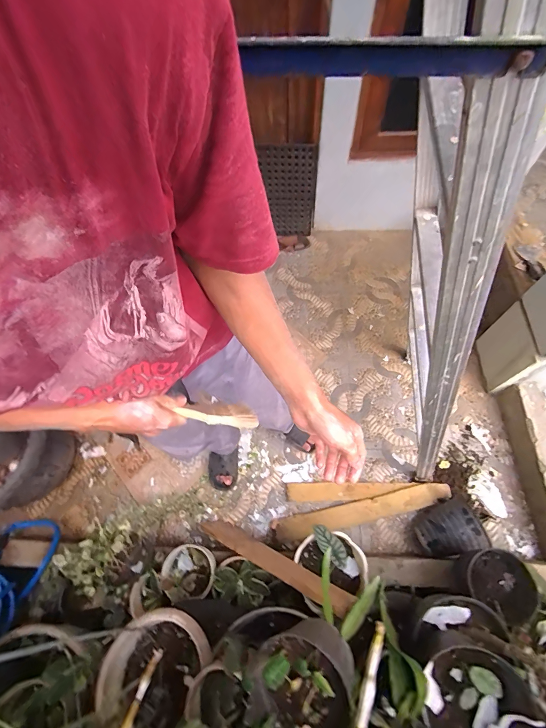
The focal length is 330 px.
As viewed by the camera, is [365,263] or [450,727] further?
[365,263]

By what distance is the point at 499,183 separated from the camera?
0.285 m

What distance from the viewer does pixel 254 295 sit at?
398mm

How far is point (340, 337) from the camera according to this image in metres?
1.586

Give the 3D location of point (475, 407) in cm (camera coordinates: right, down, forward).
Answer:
(84.8, 18.2, 138.0)

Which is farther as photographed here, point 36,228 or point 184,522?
point 184,522

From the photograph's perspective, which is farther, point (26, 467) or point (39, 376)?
point (26, 467)

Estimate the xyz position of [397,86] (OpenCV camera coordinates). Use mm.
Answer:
(445, -993, 1183)

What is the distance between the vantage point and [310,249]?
5.884 feet

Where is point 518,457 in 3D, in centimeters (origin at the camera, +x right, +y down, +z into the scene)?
(94.3, 35.8, 126.8)

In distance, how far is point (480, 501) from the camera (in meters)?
1.221

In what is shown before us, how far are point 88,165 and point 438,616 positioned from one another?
0.988 m

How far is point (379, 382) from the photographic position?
1.453 meters

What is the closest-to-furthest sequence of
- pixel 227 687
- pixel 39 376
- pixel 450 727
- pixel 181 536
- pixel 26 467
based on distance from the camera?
pixel 39 376 → pixel 227 687 → pixel 450 727 → pixel 26 467 → pixel 181 536

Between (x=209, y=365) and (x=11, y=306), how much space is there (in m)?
0.408

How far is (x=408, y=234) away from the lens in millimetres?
1630

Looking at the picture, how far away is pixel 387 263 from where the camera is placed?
1.698 metres

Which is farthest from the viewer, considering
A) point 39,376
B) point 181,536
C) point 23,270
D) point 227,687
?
point 181,536

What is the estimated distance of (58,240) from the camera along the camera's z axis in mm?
184

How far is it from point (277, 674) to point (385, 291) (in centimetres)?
152.2

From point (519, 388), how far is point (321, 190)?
132.9cm

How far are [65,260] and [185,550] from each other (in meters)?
1.046

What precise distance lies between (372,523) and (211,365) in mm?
941
